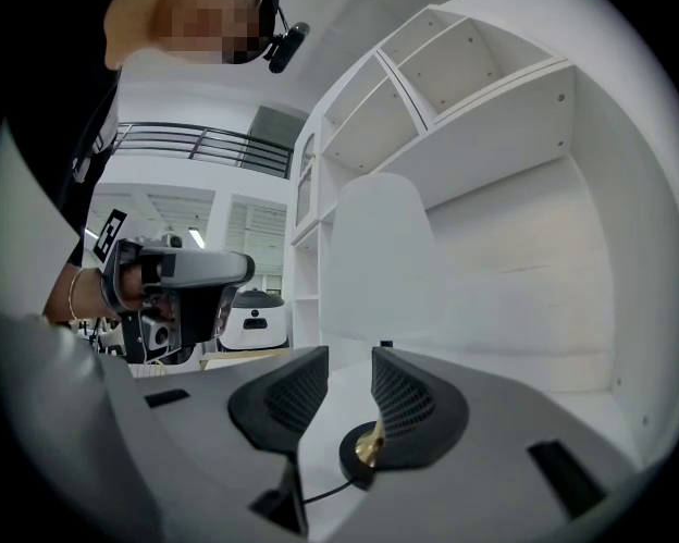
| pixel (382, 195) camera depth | 0.150 metres |
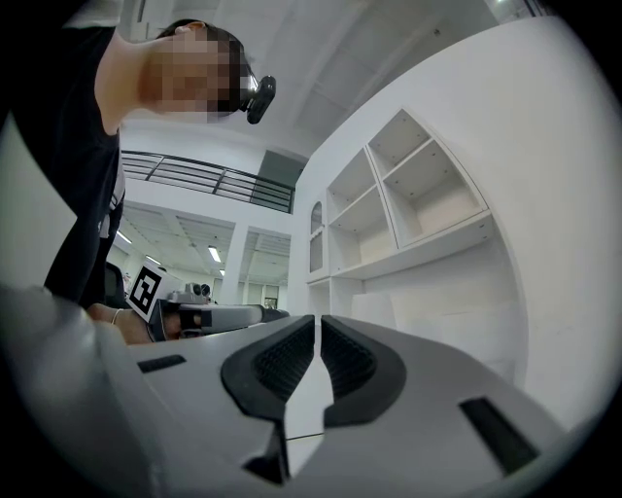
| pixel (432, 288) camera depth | 0.504 metres |
